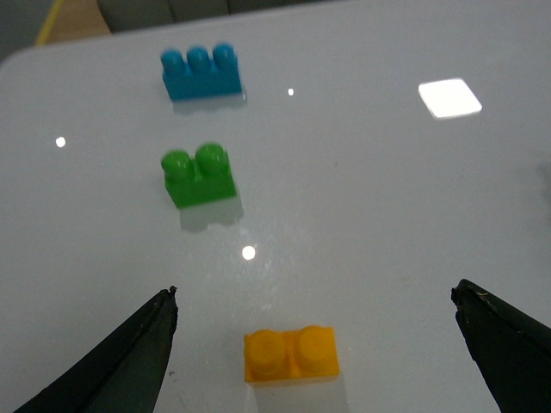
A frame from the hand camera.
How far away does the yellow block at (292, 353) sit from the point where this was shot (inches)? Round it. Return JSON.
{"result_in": 9}
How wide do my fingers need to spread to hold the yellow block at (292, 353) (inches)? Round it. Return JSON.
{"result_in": 1}
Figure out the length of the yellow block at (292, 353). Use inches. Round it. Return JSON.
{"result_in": 2}
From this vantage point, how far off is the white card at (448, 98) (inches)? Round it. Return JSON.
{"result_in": 17}
